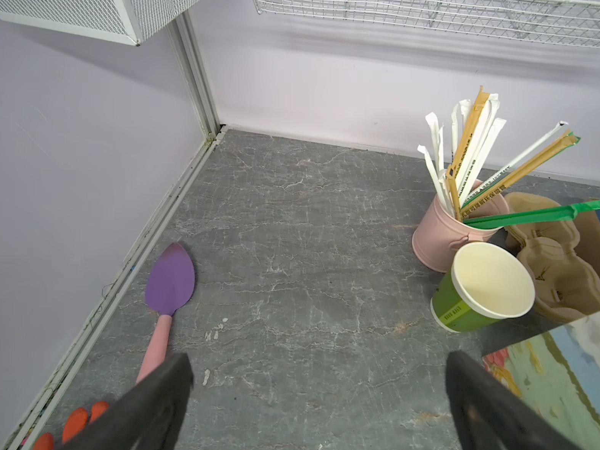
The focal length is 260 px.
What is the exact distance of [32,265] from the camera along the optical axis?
0.355 metres

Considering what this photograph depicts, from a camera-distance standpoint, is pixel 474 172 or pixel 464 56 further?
pixel 464 56

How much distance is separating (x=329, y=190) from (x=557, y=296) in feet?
1.310

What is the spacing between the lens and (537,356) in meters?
0.257

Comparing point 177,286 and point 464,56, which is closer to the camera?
point 177,286

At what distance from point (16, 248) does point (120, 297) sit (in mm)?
129

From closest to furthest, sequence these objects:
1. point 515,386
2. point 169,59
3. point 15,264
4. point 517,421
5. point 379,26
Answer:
1. point 517,421
2. point 515,386
3. point 15,264
4. point 379,26
5. point 169,59

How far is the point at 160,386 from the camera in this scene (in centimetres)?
8.1

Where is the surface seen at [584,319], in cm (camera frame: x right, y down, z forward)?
(24.6, 7.6, 20.9)

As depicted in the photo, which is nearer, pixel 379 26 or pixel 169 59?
pixel 379 26

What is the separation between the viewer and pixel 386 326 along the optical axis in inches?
14.52

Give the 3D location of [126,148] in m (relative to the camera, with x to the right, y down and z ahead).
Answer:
(-0.298, -0.123, 0.458)

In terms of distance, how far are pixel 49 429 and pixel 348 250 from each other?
43.7 centimetres

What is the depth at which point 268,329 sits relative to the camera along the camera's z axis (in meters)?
0.372

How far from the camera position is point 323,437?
0.996ft

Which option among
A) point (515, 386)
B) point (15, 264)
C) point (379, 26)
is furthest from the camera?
point (379, 26)

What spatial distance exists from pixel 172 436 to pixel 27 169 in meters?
0.402

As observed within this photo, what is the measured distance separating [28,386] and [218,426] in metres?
0.277

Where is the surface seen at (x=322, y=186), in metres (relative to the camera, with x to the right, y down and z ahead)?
(0.049, -0.074, 0.526)

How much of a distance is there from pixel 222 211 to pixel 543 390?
499mm

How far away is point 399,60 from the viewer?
1.556 ft

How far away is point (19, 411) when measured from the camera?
364 mm

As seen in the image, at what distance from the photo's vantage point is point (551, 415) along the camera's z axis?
9.57 inches
